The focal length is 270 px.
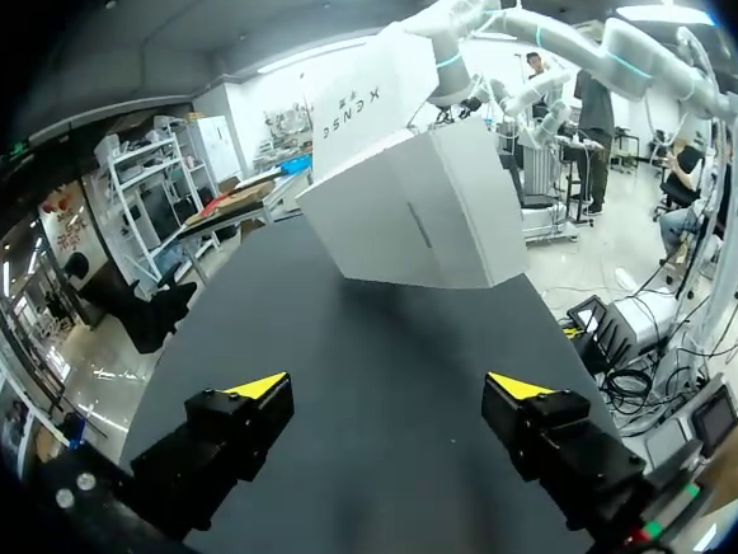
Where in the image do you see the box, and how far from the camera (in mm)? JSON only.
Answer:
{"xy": [413, 201], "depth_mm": 208}

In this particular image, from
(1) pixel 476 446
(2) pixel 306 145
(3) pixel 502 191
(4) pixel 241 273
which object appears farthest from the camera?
(2) pixel 306 145

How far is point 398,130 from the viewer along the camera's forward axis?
0.705ft

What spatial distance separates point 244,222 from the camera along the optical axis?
2041 mm

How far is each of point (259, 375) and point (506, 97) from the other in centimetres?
156.6

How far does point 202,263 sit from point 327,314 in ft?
10.76

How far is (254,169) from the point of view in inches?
153.58

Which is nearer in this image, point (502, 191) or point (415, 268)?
point (502, 191)

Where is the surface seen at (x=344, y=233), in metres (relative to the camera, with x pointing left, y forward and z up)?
(0.030, 0.328, 0.054)

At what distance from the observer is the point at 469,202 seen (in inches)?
6.98

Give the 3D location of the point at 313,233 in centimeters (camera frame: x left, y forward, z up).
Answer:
(15.3, 71.4, 11.9)

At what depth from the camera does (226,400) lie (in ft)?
0.24

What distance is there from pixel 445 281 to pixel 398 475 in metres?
0.19

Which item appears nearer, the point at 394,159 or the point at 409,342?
the point at 394,159

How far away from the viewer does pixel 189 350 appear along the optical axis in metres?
0.42

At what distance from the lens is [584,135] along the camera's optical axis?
131.6cm

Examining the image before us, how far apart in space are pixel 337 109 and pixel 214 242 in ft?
11.61

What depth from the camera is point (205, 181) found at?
3.00 m
